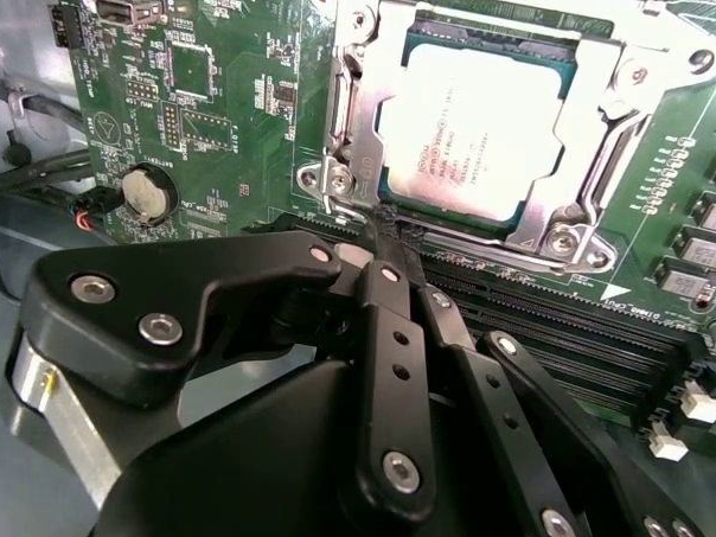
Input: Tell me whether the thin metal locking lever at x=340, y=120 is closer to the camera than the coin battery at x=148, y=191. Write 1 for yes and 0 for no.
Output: 1
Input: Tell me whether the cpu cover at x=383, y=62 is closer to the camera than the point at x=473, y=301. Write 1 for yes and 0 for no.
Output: 1
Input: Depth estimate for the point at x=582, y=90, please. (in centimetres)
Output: About 11.5 cm.
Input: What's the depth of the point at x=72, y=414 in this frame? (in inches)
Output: About 2.6 in.
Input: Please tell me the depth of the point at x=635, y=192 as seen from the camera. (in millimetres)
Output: About 128 mm.
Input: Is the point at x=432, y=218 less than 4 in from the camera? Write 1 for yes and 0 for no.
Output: 0
